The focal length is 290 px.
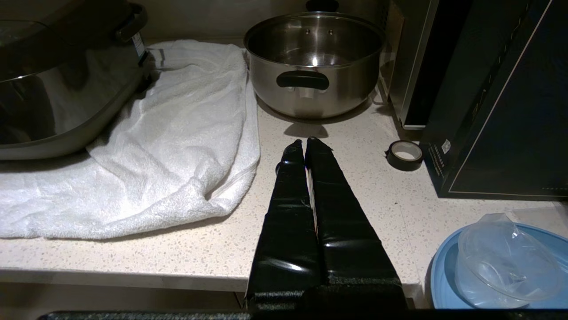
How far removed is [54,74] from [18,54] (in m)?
0.04

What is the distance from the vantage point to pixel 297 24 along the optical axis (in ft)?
1.98

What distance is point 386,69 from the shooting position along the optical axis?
0.56 meters

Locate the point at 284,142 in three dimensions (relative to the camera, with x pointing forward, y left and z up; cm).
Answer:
(48.8, -0.4, 3.6)

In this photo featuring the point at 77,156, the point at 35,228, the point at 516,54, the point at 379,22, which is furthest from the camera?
the point at 379,22

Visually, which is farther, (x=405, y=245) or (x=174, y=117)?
(x=174, y=117)

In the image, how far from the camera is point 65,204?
39.7 centimetres

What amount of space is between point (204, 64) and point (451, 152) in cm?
53.6

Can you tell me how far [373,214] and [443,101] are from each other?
184 millimetres

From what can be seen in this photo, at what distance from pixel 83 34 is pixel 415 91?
0.49m

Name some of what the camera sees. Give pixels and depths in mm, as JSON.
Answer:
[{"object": "blue dish", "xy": [448, 271], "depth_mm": 308}, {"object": "cooker", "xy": [58, 85], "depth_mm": 377}]

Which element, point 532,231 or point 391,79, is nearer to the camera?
point 532,231

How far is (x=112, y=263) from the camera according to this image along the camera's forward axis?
0.34m

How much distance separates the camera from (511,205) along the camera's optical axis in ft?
1.26

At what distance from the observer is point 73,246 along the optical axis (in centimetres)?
36.3

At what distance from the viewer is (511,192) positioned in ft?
1.25

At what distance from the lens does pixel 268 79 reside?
480 millimetres

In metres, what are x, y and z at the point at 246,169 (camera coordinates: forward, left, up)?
(0.429, 0.053, -0.009)
